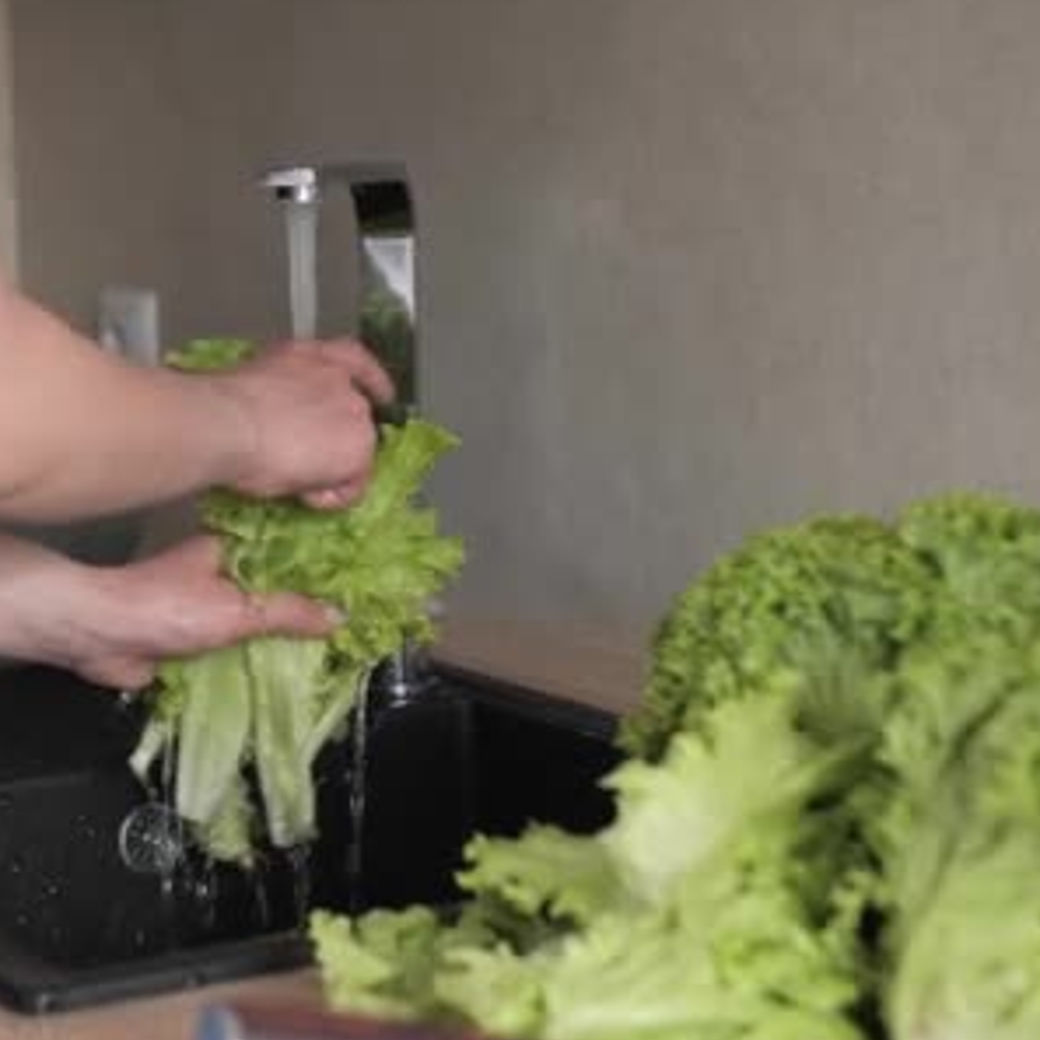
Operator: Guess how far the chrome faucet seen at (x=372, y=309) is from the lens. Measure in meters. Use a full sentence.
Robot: In camera coordinates, the chrome faucet seen at (x=372, y=309) has a depth of 2.381m.
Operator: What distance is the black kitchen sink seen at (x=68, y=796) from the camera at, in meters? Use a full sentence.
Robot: The z-distance from the camera to the black kitchen sink seen at (x=68, y=796) is 2.185m.
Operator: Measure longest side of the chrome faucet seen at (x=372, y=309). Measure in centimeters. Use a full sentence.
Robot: The length of the chrome faucet seen at (x=372, y=309) is about 33.0cm.
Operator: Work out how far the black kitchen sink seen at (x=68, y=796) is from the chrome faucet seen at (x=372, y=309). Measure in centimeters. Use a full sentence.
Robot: The direct distance between the black kitchen sink seen at (x=68, y=796) and the chrome faucet seen at (x=372, y=309) works out to 39.1cm.
